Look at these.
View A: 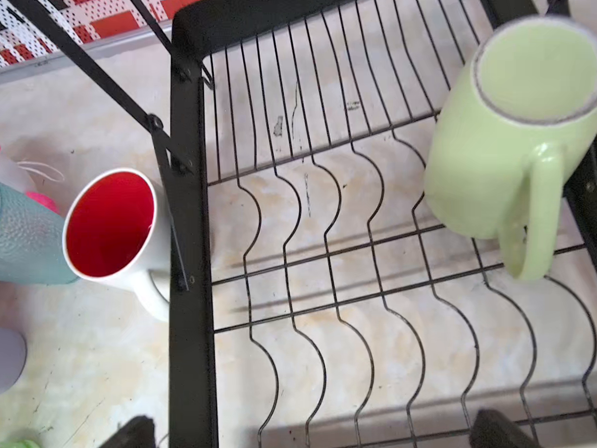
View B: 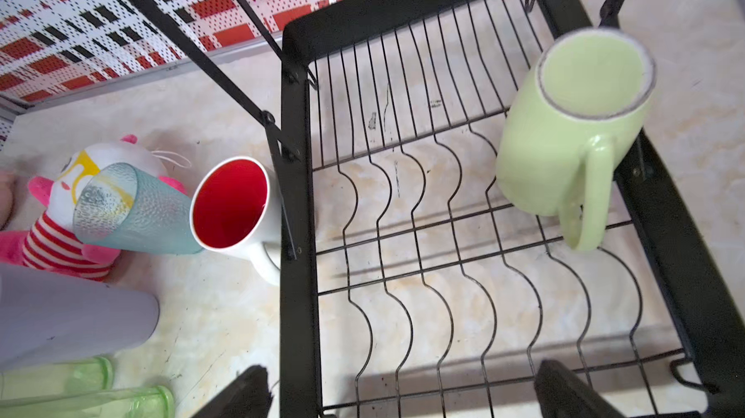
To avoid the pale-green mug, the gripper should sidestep left.
